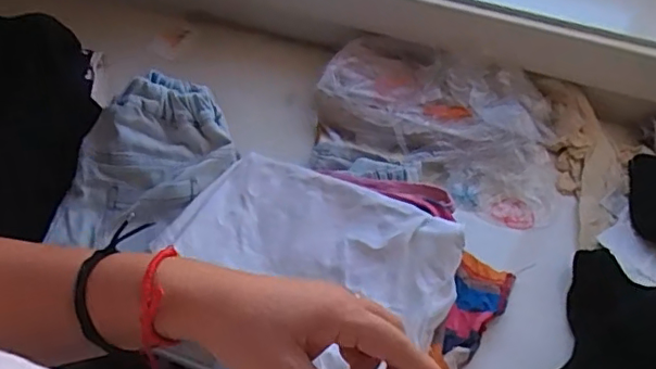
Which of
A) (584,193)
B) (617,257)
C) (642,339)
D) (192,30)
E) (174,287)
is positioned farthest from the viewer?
(192,30)

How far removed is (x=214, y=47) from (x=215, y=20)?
0.041 metres

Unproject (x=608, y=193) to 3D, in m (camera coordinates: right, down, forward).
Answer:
(0.298, 0.010, 0.643)

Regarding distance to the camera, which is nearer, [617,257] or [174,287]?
[174,287]

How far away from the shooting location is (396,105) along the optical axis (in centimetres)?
69.1

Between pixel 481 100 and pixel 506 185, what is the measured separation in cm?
10.0

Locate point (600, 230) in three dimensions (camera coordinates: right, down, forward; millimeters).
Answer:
(281, 48, 626)

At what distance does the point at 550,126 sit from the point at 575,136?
29 mm

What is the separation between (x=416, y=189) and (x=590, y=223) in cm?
19.0

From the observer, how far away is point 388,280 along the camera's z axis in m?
0.551

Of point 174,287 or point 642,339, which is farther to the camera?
point 642,339

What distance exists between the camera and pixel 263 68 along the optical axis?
795 millimetres

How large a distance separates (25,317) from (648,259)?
20.74 inches

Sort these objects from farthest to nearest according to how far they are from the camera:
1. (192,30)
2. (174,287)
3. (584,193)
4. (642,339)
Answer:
(192,30) > (584,193) > (642,339) > (174,287)

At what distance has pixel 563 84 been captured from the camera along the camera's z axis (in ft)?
2.225

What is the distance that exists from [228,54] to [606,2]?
47.9 centimetres

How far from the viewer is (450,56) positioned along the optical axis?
0.685 meters

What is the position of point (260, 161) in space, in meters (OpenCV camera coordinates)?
(-0.071, -0.024, 0.633)

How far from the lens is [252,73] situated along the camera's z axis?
799mm

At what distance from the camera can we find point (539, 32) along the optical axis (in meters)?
0.645

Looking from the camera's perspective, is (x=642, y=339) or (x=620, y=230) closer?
(x=642, y=339)

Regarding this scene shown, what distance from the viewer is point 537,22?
25.59 inches

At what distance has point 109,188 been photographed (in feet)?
1.933
